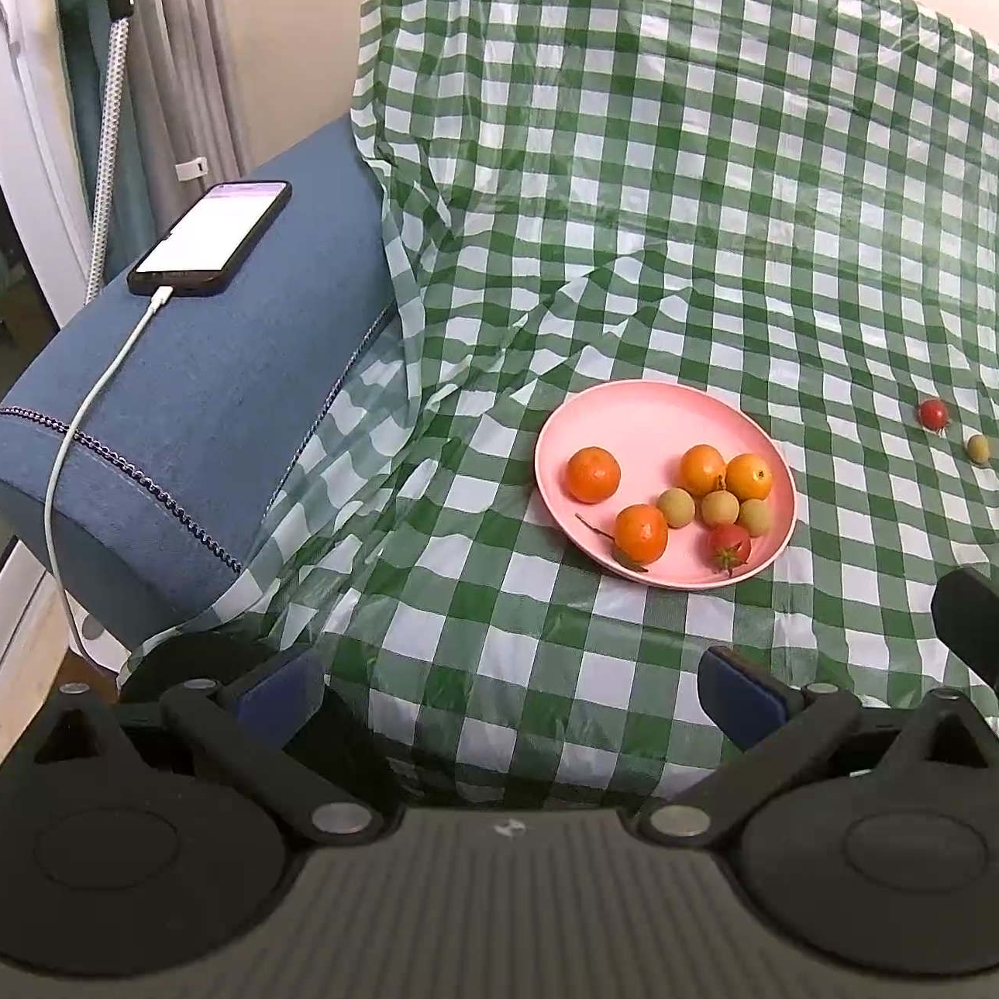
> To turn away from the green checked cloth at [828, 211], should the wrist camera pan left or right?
left
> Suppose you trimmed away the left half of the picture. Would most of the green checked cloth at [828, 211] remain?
yes
